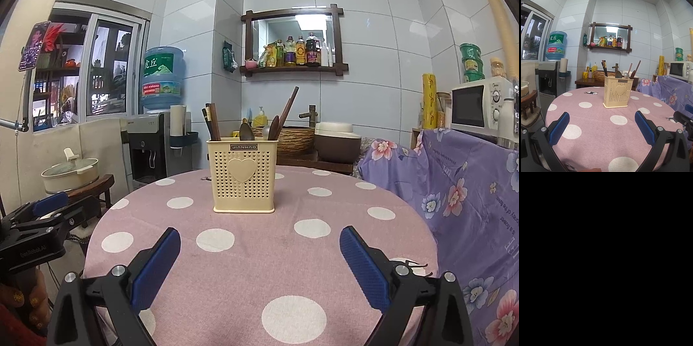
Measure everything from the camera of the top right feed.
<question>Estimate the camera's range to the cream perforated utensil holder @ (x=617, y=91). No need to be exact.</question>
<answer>39 cm from the camera.</answer>
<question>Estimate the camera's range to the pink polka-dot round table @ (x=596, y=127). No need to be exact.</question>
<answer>25 cm from the camera.</answer>
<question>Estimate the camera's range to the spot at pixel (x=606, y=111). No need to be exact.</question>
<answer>37 cm from the camera.</answer>
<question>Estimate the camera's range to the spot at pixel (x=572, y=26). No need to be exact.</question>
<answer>89 cm from the camera.</answer>
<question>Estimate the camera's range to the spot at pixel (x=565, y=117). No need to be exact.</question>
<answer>9 cm from the camera.</answer>
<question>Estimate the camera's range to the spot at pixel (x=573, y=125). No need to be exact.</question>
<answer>24 cm from the camera.</answer>
